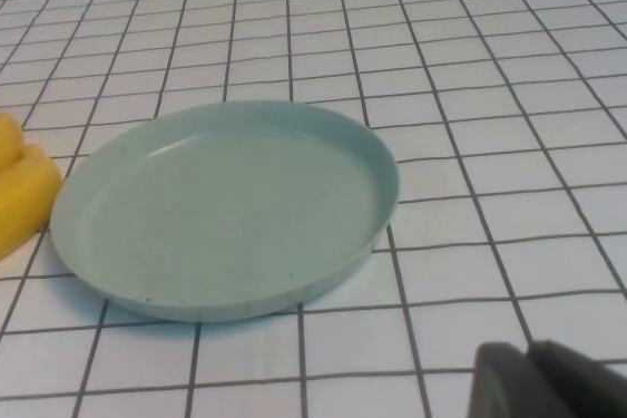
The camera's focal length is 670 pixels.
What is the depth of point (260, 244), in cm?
35.8
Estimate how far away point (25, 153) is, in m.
0.42
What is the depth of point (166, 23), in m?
0.63
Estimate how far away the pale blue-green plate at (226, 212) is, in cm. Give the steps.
Real size: about 18.8 cm
Edges: (51, 233), (398, 190)
Apparent size = sqrt((398 - 51)^2 + (233 - 190)^2) = 350 px
Distance from the camera = focal length * real size / apparent size = 670 * 18.8 / 350 = 36.0 cm
